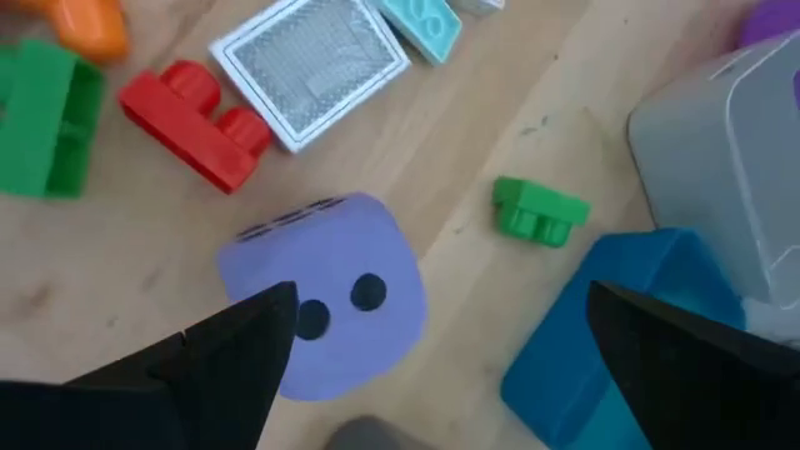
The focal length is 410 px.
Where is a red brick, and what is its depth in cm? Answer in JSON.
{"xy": [199, 118], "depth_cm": 18.8}
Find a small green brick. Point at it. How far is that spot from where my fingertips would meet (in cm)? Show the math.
Where the fingertips would meet: pixel (442, 295), depth ~ 10.9 cm
Small green brick: pixel (539, 209), depth ~ 27.5 cm
Forward = object depth - fingertip depth = 27.5 - 10.9 = 16.6 cm
Right of the fingertips ~ 8.2 cm
Down from the fingertips ~ -3.0 cm
Distance = sqrt(forward**2 + right**2 + down**2) = sqrt(16.6**2 + 8.2**2 + (-3.0)**2) = 18.8 cm
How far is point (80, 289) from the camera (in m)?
0.199
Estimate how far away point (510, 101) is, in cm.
29.4
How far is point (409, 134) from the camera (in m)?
0.264
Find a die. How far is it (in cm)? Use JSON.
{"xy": [324, 296], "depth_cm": 17.0}
